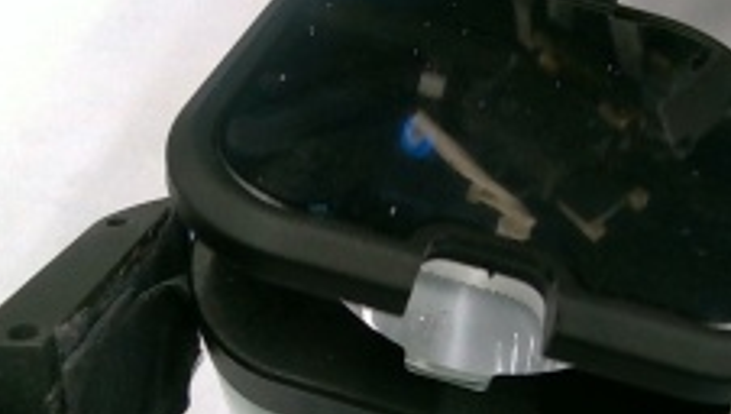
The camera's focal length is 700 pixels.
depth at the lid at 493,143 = 8 cm
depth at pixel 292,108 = 8 cm
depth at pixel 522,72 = 9 cm
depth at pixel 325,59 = 9 cm
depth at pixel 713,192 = 8 cm
